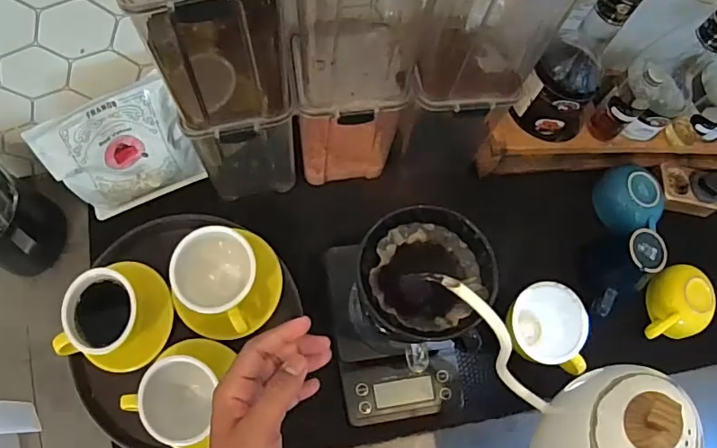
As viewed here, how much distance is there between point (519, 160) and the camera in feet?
2.18

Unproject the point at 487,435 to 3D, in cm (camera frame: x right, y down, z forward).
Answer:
(14.8, 23.7, 58.4)

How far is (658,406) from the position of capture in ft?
0.92

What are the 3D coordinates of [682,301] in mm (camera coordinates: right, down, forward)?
(395, 74, 592)

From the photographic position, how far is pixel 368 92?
0.49m

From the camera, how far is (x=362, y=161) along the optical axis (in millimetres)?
636

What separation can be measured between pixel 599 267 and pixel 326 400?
0.37 metres

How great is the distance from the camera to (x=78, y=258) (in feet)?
2.04

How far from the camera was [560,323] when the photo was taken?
0.59 m

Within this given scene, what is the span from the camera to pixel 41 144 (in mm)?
471

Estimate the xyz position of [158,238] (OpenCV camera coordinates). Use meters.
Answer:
(-0.204, 0.007, 0.544)

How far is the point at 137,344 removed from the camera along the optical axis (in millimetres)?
561

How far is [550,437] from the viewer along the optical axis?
14.76 inches
